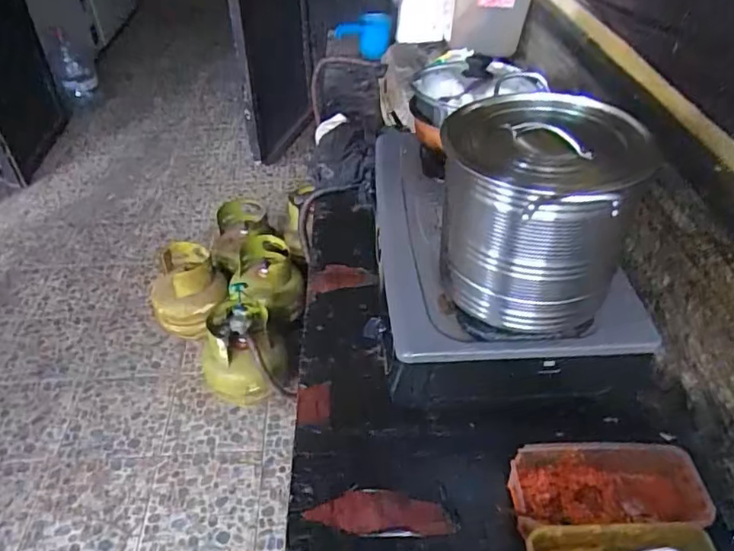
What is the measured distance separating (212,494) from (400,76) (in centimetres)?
129.7

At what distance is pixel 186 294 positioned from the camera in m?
1.927

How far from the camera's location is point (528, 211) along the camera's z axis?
2.316 ft

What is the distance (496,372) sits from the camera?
3.023ft

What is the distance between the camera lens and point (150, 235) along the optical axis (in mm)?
2508

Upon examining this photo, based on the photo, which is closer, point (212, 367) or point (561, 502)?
point (561, 502)

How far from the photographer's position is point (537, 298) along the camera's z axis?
2.684 feet

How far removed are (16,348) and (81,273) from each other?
0.407 meters

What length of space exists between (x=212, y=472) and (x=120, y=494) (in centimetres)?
24.7

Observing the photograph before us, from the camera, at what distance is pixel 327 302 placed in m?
1.185

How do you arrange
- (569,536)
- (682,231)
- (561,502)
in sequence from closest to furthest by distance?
(569,536)
(561,502)
(682,231)

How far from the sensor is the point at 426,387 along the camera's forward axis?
94.7 centimetres

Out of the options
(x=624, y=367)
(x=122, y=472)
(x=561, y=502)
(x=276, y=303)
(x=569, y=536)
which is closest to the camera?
(x=569, y=536)

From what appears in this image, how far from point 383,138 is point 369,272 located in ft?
1.191

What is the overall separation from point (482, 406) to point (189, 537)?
94.3cm

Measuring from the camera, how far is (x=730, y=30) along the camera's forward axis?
3.856ft

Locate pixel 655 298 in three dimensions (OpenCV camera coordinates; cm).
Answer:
(56.6, 4.6, 113.6)

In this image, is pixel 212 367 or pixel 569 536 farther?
pixel 212 367

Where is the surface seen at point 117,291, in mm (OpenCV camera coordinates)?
(-953, 60, 2210)

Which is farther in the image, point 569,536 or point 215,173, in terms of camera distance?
point 215,173

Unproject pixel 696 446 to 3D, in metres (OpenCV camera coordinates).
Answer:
(0.577, 0.299, 1.013)

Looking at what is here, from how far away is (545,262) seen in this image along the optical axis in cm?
77.7

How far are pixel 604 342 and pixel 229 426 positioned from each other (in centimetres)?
120.5
